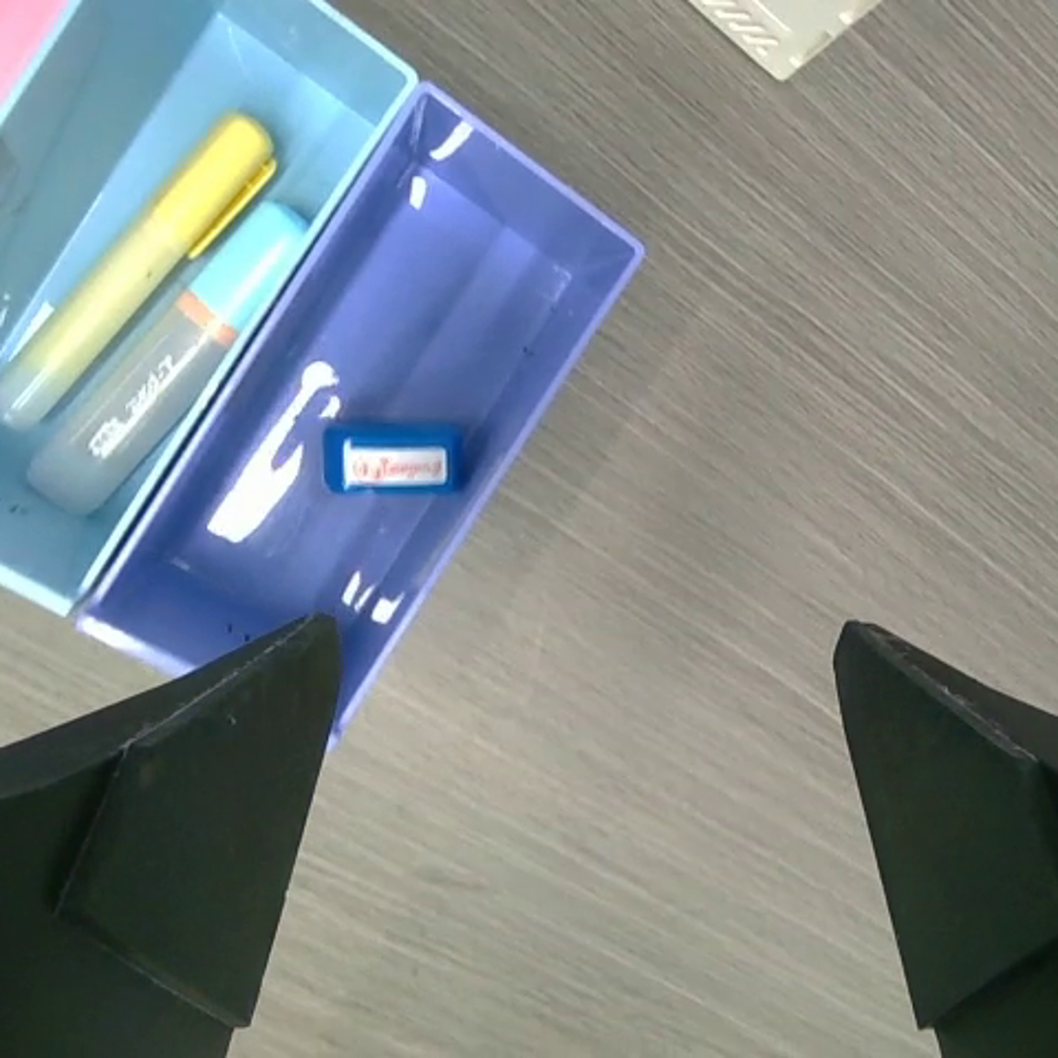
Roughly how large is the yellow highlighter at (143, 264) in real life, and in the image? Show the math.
Physical size ≈ 12.0 cm
Edge pixels: (6, 423), (262, 129)
Apparent size = √((262 − 6)² + (423 − 129)²) = 390 px
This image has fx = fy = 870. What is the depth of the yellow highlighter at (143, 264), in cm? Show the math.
Depth = focal length × physical size / apparent size = 870 × 12.0 / 390 = 26.8 cm
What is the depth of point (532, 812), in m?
0.34
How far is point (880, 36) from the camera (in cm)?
32.1
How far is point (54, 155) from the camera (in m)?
0.23
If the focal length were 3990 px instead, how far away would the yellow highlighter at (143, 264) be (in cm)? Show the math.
Depth = focal length × physical size / apparent size = 3990 × 12.0 / 390 = 122.8 cm
